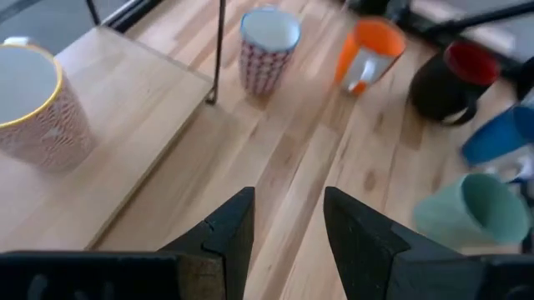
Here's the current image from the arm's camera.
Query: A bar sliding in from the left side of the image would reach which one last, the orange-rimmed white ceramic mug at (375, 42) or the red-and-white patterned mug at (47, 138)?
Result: the orange-rimmed white ceramic mug
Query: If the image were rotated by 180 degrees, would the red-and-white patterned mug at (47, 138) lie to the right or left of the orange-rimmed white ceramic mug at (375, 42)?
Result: right
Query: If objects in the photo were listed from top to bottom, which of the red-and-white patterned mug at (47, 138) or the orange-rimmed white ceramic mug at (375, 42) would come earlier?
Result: the orange-rimmed white ceramic mug
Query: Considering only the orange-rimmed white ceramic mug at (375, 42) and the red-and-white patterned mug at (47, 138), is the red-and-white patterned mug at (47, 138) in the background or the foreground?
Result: the foreground
